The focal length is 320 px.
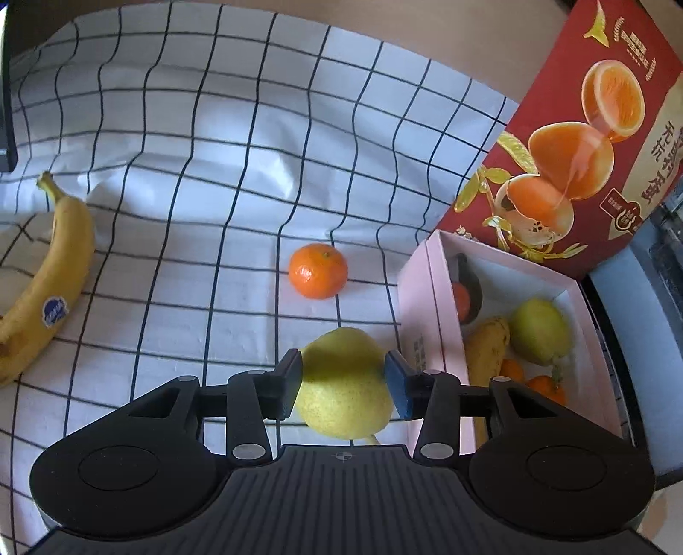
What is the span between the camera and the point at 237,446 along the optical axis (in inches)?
2.40

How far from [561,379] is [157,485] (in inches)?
11.82

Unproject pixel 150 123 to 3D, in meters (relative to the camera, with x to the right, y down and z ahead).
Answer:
(-0.153, -0.126, 0.198)

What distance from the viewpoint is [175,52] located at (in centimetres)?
19.5

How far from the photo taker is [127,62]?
173 mm

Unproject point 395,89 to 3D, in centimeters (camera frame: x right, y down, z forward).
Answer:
(4.8, -17.5, 25.1)

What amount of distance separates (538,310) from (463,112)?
20.4 centimetres

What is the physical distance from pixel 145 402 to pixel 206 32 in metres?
0.28

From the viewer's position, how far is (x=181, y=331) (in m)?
0.19

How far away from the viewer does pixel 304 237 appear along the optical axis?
0.895ft

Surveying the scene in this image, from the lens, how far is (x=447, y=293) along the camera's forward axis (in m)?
0.20

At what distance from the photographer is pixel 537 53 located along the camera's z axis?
0.685 ft

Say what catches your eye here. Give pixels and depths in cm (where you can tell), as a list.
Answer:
- yellow-green pear [346, 384]: 13.0 cm
- yellow banana [47, 282]
- pink cardboard box [416, 308]: 23.5 cm

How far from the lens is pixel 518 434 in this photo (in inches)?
2.36

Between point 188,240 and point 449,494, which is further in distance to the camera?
point 188,240

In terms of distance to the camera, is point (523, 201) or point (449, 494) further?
point (523, 201)

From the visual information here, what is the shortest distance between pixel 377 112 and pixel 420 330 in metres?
0.20

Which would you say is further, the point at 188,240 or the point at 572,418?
the point at 188,240
